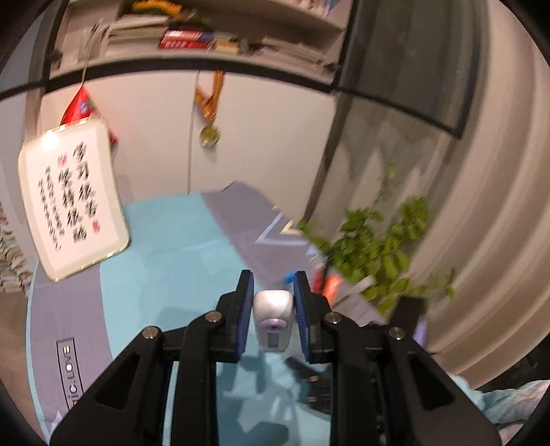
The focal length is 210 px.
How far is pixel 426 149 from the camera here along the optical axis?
1.748 feet

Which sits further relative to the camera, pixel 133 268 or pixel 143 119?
pixel 143 119

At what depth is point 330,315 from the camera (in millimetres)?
80

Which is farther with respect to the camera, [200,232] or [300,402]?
[200,232]

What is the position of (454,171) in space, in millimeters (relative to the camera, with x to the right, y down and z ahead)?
(595, -176, 500)

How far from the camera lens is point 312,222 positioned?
1119mm

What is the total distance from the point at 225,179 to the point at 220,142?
5.58 inches

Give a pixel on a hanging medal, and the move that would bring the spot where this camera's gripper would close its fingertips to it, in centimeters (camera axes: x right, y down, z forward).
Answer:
(210,134), offset (-19.8, -30.6, 44.2)

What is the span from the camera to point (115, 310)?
21.7cm

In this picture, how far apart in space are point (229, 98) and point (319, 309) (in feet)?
2.091

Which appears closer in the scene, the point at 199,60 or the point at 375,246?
the point at 199,60

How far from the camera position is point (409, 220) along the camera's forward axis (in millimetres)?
605

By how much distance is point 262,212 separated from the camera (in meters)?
0.496

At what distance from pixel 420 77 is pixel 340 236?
789 mm

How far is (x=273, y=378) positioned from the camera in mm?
208

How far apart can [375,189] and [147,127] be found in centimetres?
80.7

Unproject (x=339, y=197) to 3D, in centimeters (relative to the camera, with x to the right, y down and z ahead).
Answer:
(29.6, -12.3, 94.4)

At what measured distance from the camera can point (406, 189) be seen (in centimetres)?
61.9

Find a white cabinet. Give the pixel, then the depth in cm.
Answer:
(240, 137), 64.5 cm
